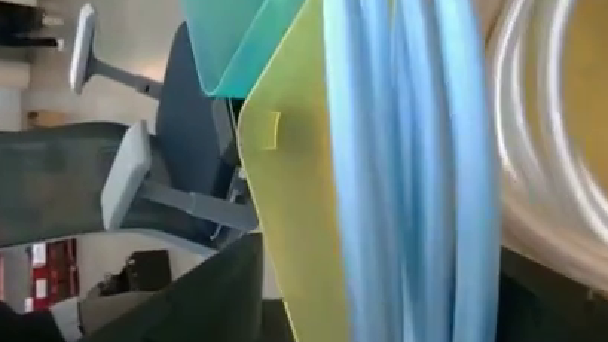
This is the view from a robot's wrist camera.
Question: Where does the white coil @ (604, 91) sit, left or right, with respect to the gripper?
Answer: The white coil @ (604, 91)? right.

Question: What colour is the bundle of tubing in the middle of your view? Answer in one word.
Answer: Blue

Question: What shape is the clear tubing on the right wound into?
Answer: Round loops

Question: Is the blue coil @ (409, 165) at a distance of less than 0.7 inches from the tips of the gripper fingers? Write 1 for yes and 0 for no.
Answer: 0

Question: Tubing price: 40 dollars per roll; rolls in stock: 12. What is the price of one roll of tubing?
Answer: 40 dollars

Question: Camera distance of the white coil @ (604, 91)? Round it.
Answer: Its depth is about 6 inches.

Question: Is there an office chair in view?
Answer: Yes, there is an office chair on the left side of the view.

